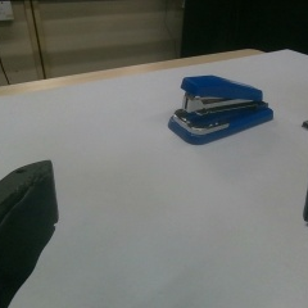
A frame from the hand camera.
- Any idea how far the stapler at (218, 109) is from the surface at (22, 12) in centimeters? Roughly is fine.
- 131 centimetres
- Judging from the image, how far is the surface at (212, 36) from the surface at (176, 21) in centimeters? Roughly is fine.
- 48 centimetres
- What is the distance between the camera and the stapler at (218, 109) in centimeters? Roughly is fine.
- 31 centimetres
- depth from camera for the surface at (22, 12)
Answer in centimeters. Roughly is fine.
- 126 centimetres
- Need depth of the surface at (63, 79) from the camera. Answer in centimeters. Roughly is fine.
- 50 centimetres
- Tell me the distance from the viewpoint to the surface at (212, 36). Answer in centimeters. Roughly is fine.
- 139 centimetres
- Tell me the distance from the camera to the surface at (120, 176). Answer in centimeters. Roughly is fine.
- 25 centimetres
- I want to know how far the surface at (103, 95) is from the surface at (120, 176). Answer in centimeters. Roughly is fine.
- 18 centimetres
